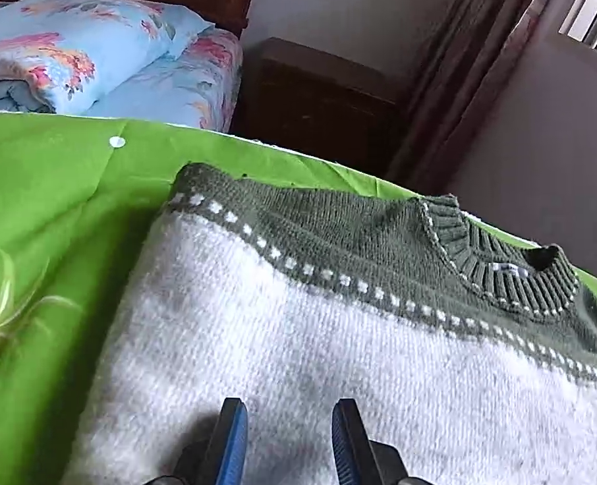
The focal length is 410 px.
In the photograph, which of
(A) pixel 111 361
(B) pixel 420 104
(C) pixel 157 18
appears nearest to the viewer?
(A) pixel 111 361

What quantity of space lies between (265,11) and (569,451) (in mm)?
1656

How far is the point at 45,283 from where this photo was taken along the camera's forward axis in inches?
5.90

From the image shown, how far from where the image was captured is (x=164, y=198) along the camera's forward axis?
21.2 centimetres

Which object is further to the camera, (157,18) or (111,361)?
(157,18)

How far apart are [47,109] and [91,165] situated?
0.449 m

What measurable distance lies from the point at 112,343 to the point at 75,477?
0.049 metres

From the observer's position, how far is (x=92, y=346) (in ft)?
0.434

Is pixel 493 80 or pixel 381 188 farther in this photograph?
pixel 493 80

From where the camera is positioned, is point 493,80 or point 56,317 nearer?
point 56,317

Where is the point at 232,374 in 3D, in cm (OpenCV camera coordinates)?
(-2.2, 4.3, 12.5)

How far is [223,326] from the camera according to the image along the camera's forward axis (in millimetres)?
136

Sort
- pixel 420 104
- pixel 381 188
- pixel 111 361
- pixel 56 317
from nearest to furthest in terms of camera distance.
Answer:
pixel 111 361
pixel 56 317
pixel 381 188
pixel 420 104

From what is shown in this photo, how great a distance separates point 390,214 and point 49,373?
0.201 m

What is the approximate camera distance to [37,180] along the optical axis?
0.181 metres

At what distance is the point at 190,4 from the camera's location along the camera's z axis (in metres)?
1.274

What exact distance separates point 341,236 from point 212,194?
7.8 centimetres

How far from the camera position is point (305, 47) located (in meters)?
1.518

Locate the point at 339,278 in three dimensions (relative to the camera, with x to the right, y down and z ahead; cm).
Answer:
(1.8, 1.6, 18.4)

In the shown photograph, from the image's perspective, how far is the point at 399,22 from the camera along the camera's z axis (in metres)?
1.433

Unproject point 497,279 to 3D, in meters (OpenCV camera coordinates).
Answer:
(0.133, 0.021, 0.247)

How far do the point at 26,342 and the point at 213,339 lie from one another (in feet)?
0.237

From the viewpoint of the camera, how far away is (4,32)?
577mm
